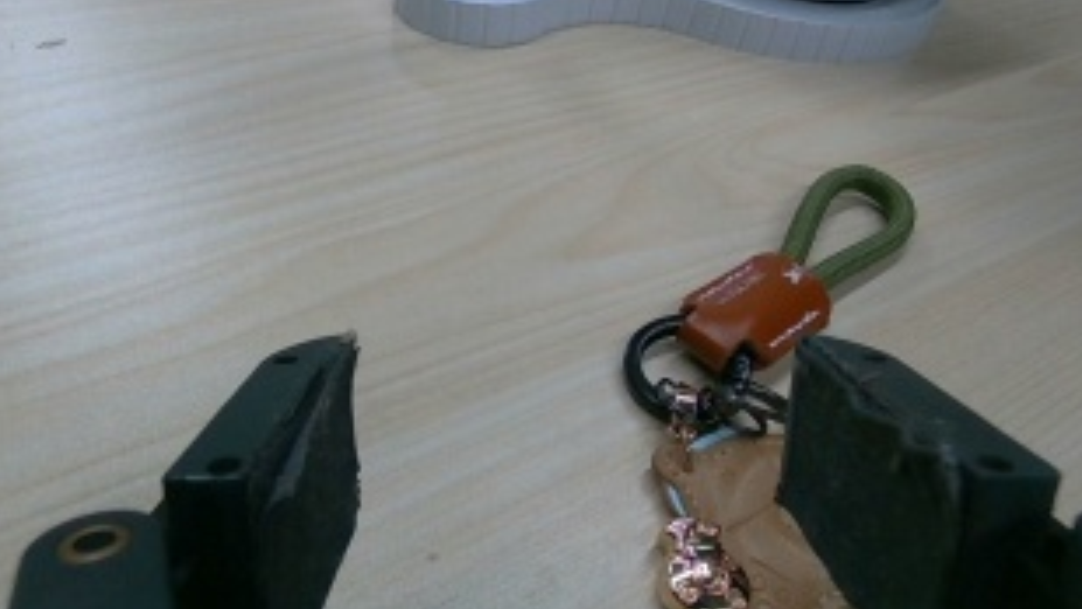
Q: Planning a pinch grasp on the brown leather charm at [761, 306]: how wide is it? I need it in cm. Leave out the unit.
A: 2.4
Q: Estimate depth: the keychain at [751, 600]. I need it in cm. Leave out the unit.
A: 13.2
